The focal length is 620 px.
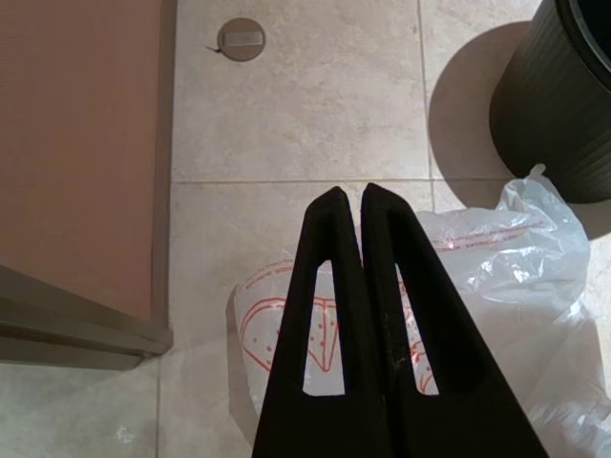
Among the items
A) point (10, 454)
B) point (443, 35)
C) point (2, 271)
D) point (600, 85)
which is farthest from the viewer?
point (443, 35)

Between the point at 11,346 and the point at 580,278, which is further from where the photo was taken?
the point at 580,278

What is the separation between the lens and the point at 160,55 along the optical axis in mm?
659

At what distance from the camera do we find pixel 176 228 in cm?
67.9

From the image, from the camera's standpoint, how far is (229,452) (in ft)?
2.041

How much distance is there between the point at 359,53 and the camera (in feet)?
2.461

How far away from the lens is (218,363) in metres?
0.644

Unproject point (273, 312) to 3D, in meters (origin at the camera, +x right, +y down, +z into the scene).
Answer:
(-0.030, 0.075, 0.557)

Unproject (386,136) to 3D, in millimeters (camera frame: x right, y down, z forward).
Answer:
(91, -106, 722)

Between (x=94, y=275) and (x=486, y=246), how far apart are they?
34.5 centimetres

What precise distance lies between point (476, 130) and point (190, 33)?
360 mm

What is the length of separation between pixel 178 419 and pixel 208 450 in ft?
0.145

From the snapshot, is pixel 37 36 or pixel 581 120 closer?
pixel 37 36

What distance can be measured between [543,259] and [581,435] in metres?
0.163

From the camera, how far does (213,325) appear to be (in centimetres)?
65.2

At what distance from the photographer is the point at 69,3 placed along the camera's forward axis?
0.404 meters

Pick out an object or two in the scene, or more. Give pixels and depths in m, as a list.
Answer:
- new bag (510, 302): 0.580 m

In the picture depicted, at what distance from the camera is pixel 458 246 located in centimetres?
57.2
